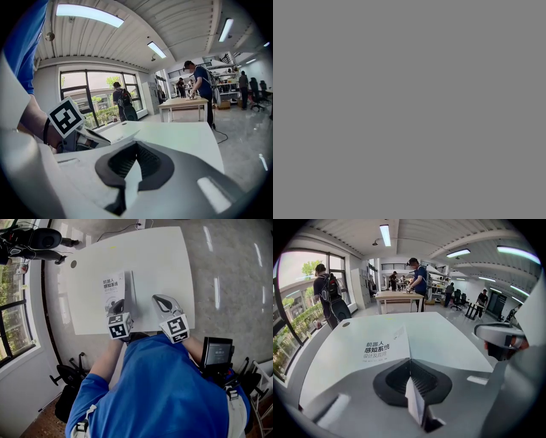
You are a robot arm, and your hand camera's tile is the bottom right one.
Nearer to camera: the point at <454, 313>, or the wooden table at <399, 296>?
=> The wooden table at <399, 296>
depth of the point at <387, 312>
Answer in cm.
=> 231.8 centimetres
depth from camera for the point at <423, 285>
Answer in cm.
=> 135.3 centimetres
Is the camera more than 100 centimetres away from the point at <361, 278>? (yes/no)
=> Yes
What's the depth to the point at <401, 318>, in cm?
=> 40.8 centimetres
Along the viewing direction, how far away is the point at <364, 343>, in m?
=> 0.228 metres
